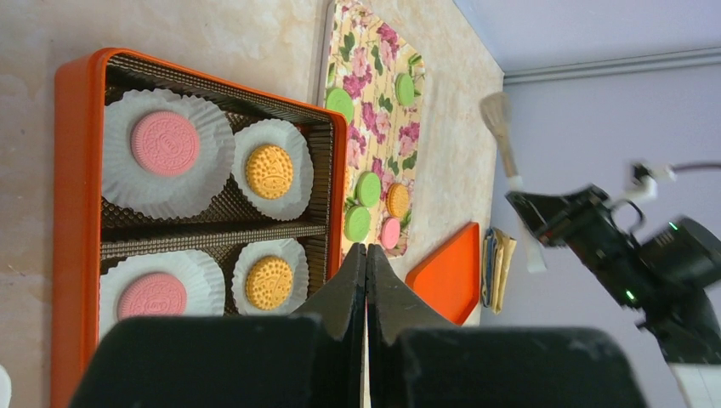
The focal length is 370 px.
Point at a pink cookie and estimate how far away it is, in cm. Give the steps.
Position in the image: (163, 139)
Endpoints: (131, 144), (199, 144)
Size in the image = 199 − 131 = 68 px
True size ≈ 4.3 cm
Depth = focal length × true size ÷ size in the image = 370 × 4.3 ÷ 68 = 23.4 cm
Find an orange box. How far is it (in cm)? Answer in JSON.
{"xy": [116, 235], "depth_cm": 21.2}
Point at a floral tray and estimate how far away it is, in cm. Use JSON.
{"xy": [371, 55], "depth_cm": 46.0}
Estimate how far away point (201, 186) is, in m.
0.271
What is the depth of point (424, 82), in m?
0.590
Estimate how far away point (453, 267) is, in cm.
74.9
